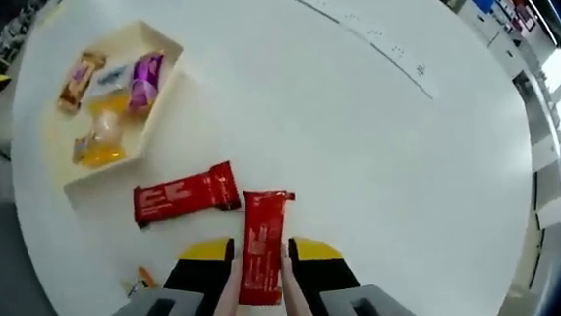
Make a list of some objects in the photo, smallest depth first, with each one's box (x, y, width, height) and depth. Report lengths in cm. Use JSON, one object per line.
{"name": "small red candy wrapper", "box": [239, 191, 56, 115], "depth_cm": 13.8}
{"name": "small red candy wrapper", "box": [134, 161, 107, 67], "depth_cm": 15.6}
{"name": "yellow wrapped candy", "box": [73, 109, 53, 59], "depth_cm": 15.8}
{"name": "purple wrapped candy", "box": [129, 53, 35, 57], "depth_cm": 18.3}

